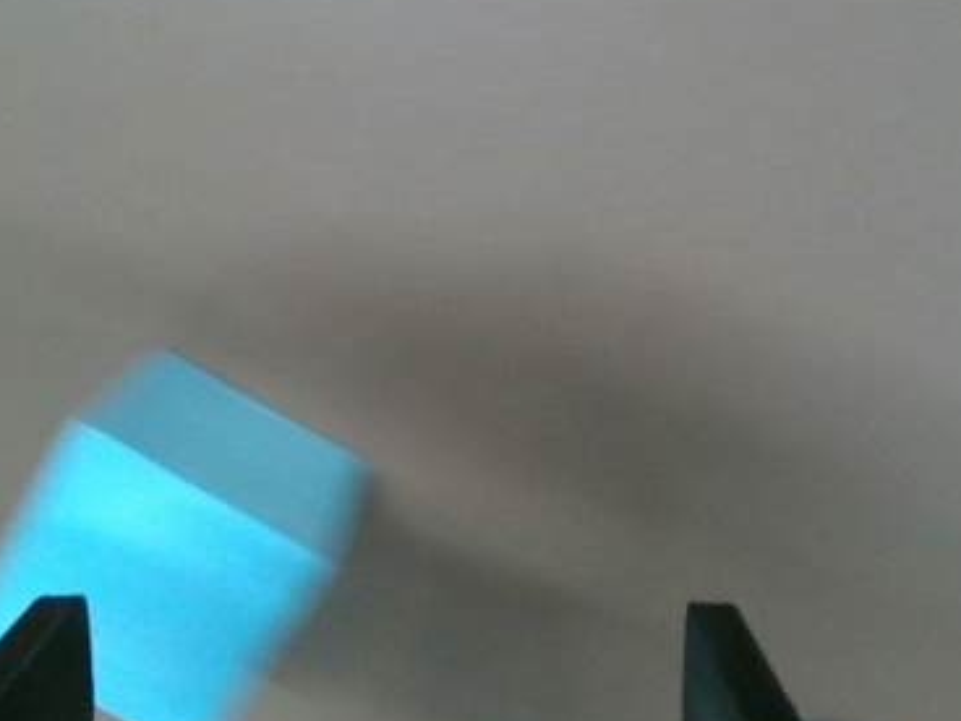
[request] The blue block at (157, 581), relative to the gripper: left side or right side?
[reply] left
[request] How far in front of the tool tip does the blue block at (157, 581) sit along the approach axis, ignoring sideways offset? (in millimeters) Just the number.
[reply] 59
